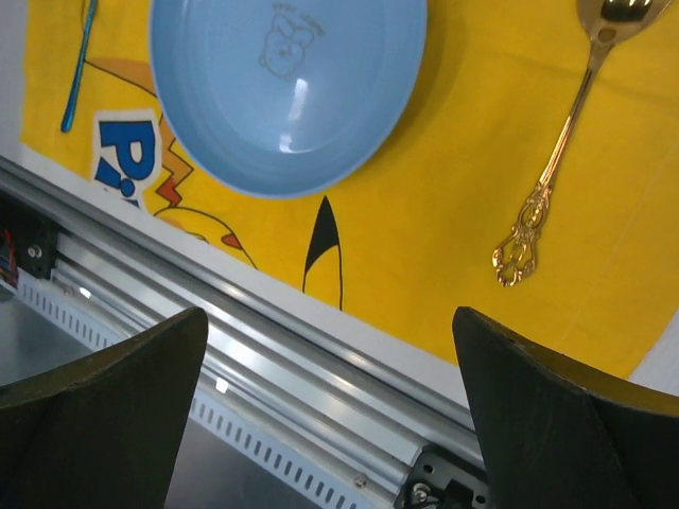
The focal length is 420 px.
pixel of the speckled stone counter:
Not found
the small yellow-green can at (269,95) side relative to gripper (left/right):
Not in this picture
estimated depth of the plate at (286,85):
11.2in
